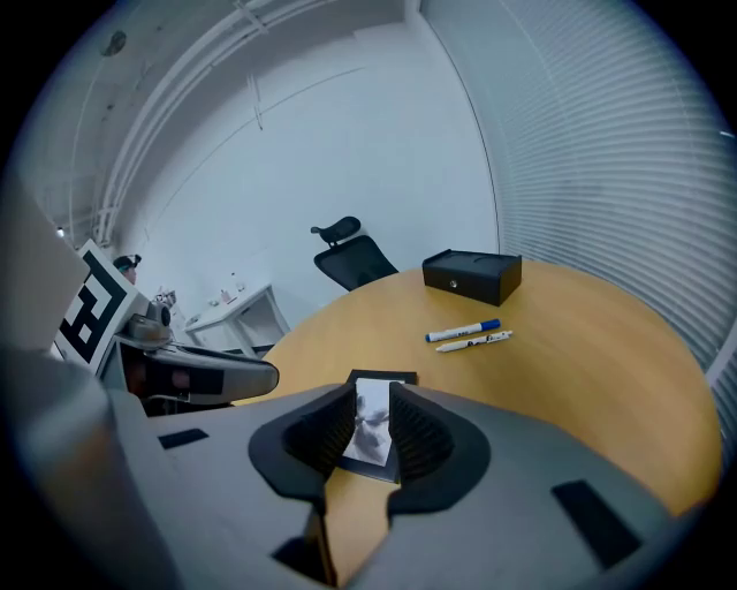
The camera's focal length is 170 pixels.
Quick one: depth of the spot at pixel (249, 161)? 114.7 centimeters
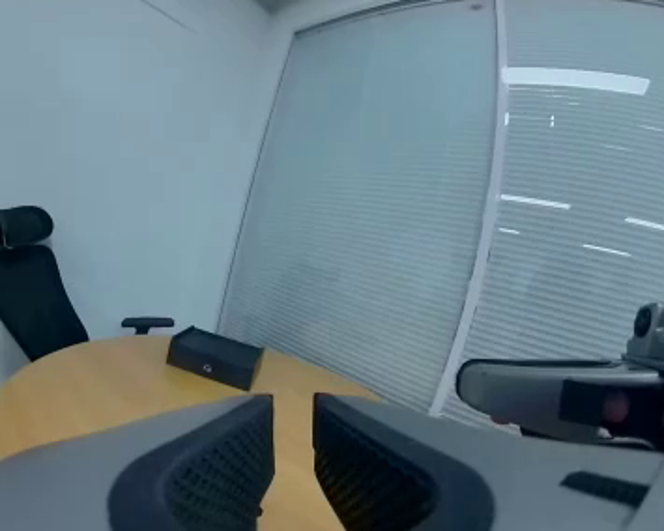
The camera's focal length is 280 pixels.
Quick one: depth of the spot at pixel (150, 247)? 136.0 centimeters
